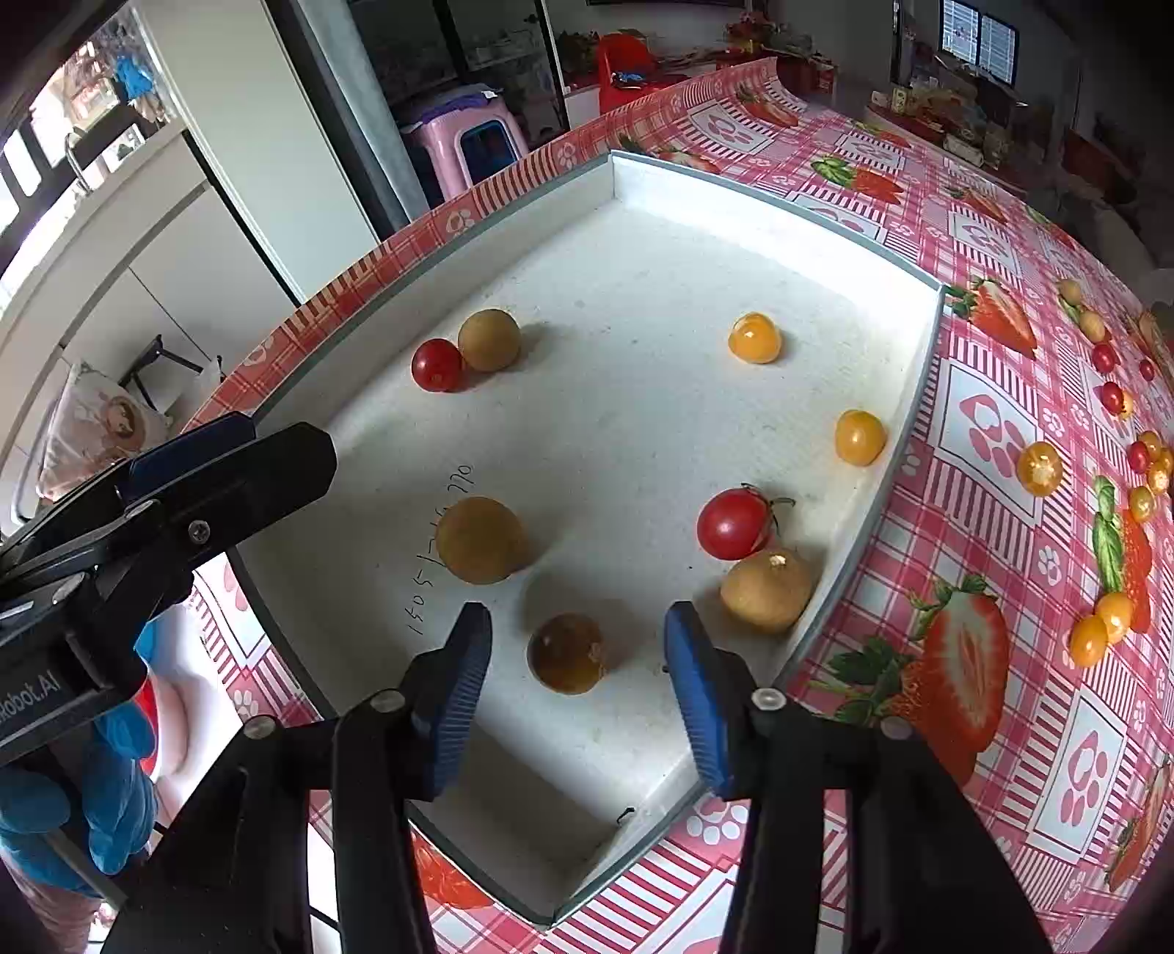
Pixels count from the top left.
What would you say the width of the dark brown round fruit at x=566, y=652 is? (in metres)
0.021 m or so.
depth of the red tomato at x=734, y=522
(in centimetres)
Maybe 12.5 cm.
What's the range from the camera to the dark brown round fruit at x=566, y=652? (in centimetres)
The depth is 11.5 cm.
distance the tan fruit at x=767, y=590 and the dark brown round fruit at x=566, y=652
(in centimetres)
~5.6 cm
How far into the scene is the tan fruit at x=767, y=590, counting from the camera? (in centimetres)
I'd say 11.2 cm.
